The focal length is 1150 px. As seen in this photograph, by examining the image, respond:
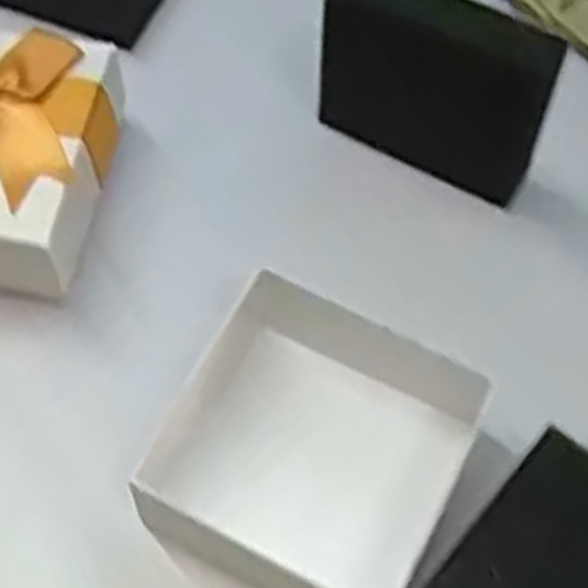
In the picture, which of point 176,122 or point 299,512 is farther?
point 176,122

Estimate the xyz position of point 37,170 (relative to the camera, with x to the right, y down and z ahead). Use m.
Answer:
(-0.070, -0.034, 0.307)

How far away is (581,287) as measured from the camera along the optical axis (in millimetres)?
342

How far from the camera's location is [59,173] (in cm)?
30.6

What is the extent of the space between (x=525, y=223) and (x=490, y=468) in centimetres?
9.4

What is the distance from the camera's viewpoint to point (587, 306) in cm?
34.0

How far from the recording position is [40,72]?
32.2cm

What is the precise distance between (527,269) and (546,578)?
0.103 meters

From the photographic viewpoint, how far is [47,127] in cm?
31.4

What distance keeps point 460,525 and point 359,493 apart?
0.037 m

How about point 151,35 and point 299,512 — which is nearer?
point 299,512

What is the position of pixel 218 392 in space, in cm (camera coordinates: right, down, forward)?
(-2.1, 2.7, 31.8)

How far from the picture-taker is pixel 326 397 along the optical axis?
314mm

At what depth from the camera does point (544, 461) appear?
0.284 m

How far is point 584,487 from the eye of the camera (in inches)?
11.08

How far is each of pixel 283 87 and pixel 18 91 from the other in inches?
3.58

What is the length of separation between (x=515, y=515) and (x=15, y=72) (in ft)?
0.591

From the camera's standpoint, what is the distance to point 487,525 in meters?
0.275

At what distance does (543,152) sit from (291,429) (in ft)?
0.385

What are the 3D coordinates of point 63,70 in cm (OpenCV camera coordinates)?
(-6.6, -6.4, 32.3)
